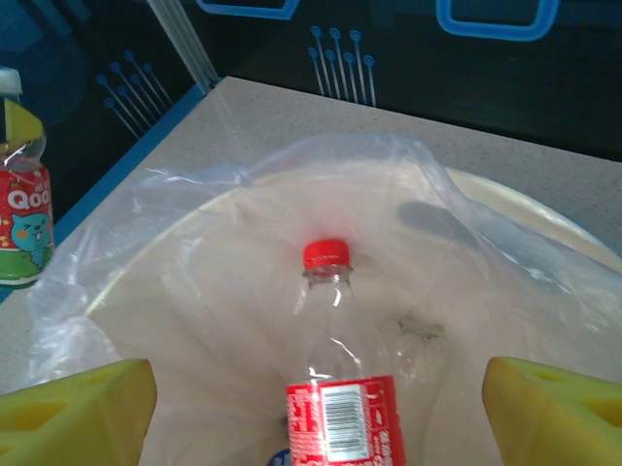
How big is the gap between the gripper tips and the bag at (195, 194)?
My estimate: 13.4 centimeters.
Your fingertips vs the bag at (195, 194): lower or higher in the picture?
The fingertips are lower in the picture.
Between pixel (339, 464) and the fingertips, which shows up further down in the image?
Pixel (339, 464) is further down in the image.
